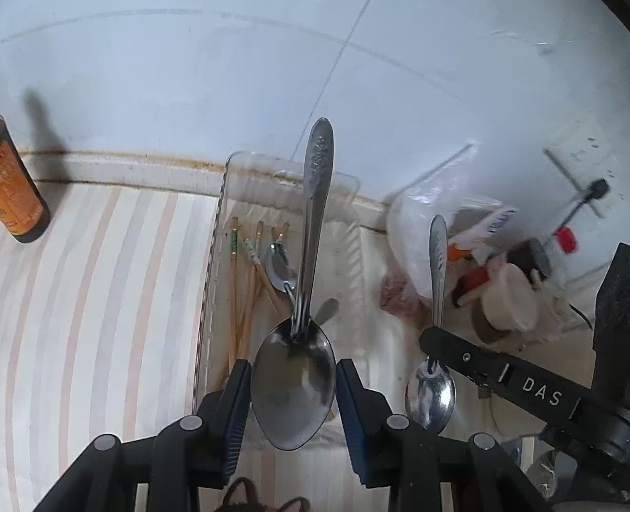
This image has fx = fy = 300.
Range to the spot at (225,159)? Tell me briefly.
The range from the camera to the spot at (225,159) is 0.316m.
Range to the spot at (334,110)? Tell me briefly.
The range from the camera to the spot at (334,110) is 0.258m.
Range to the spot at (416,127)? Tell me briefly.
The range from the camera to the spot at (416,127) is 0.269m.
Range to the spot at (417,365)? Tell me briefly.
The range from the camera to the spot at (417,365) is 0.349m.
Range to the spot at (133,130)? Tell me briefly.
The range from the camera to the spot at (133,130) is 0.257m.
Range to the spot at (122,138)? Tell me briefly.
The range from the camera to the spot at (122,138) is 0.264m.
